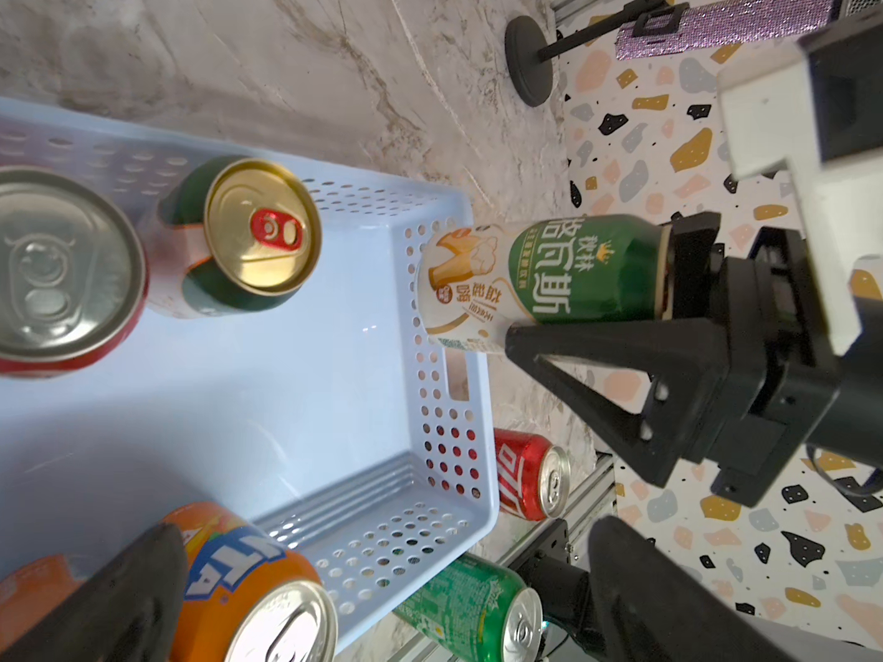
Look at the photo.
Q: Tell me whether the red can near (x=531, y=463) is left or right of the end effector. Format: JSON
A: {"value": "right"}
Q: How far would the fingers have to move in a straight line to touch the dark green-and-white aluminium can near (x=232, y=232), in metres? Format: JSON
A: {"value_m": 0.120}
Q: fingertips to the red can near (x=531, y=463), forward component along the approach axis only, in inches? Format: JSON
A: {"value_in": 7.1}
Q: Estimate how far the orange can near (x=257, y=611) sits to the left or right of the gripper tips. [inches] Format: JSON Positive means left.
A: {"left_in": 1.9}
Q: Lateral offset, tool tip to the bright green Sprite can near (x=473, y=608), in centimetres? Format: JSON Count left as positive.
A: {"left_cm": -6.3}
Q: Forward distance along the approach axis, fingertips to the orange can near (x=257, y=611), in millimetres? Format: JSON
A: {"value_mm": 32}
